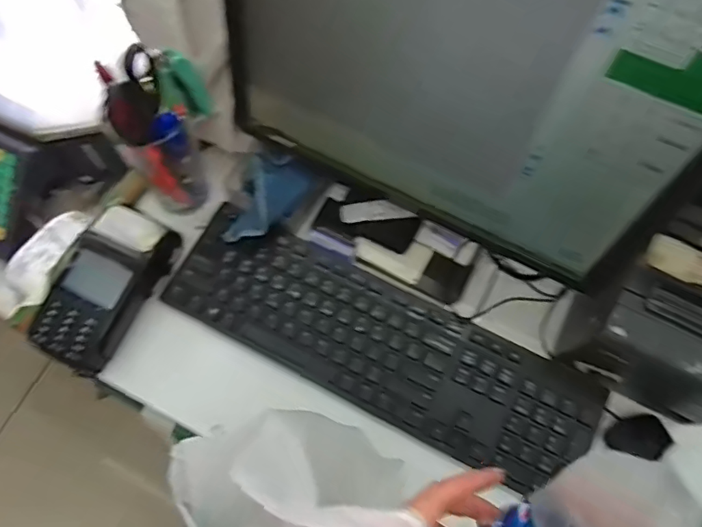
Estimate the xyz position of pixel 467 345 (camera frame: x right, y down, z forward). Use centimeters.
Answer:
(11.4, 8.0, 50.8)

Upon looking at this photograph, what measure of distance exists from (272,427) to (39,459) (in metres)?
1.22

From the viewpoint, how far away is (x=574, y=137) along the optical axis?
354 mm

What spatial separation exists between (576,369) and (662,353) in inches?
3.78

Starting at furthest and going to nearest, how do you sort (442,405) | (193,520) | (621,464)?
(442,405) > (193,520) > (621,464)

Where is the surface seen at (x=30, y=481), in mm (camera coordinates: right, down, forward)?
(-783, 532, 1269)

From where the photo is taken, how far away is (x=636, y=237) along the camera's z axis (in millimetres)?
401

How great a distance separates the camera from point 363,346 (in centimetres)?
50.8

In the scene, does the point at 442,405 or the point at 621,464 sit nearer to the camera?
the point at 621,464

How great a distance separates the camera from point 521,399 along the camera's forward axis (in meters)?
0.49

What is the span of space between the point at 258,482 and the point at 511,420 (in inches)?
9.93

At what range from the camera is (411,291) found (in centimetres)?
54.3

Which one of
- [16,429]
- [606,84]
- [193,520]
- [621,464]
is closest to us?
[621,464]

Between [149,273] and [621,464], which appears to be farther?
[149,273]

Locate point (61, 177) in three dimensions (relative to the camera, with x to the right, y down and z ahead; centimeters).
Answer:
(-37.3, -11.1, 66.8)

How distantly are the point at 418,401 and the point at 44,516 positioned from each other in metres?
1.20

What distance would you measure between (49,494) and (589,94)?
145.2 centimetres

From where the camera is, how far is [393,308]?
52.1 cm

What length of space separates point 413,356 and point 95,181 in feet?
1.65

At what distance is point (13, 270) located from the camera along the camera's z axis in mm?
595

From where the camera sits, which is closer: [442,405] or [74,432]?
[442,405]

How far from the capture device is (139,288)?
50.8 cm

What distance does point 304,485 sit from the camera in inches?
13.54
